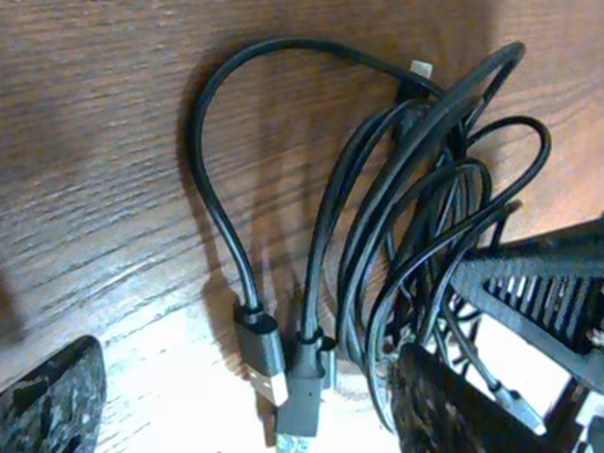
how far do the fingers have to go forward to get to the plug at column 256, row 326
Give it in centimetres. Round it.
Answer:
4
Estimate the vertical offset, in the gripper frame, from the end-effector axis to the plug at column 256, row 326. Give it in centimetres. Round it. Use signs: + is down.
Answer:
2
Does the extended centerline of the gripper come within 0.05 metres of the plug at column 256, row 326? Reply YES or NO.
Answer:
YES
